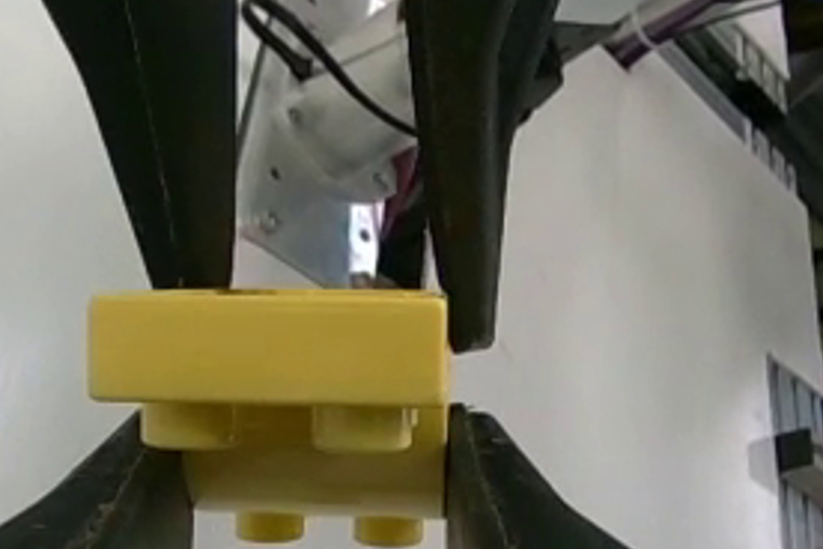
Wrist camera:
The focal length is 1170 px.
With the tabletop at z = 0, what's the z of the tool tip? 26.1 centimeters.
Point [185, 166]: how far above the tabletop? 26.5 centimeters.
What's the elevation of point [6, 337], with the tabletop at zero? 0.0 centimeters.
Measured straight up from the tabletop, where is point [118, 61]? 27.2 centimeters.
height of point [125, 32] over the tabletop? 27.5 centimeters.
